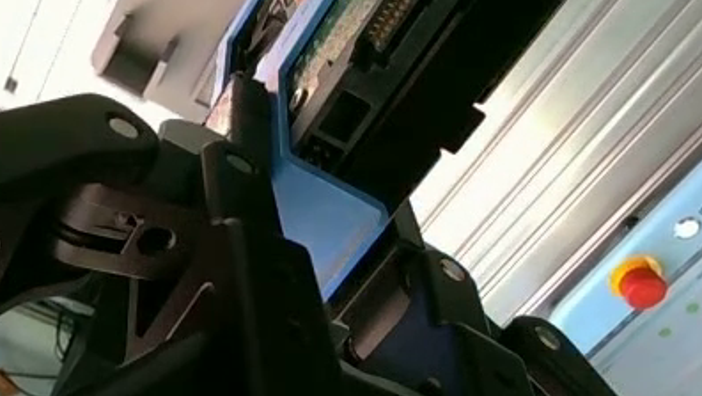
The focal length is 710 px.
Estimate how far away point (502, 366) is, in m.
0.101
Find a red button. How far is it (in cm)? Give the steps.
Pixel: (640, 286)
Edge pixels: (627, 272), (658, 303)
Span in the image = sqrt((658 - 627)^2 + (303 - 272)^2) = 44 px
Actual span: about 3.0 cm
Distance from the camera = focal length * actual span / span in the image = 710 * 3.0 / 44 = 48.4 cm
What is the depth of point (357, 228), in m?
0.139
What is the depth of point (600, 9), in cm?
44.7
